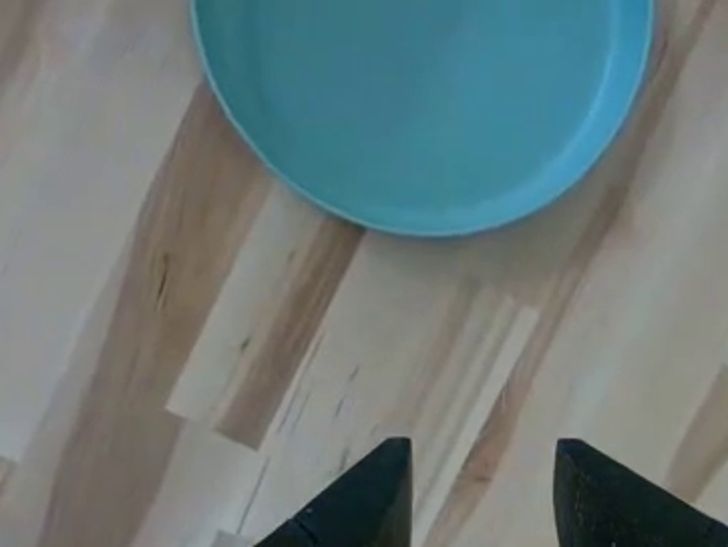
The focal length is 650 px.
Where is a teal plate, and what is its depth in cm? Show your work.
Position in the image: (427, 99)
Opposite edges: (226, 112), (628, 112)
Size in pixels = 628 − 226 = 402 px
Physical size ≈ 16.7 cm
Depth = focal length × physical size / size in pixels = 650 × 16.7 / 402 = 27.0 cm
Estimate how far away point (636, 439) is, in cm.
31.7
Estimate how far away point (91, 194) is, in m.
0.27
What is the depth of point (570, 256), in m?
0.30
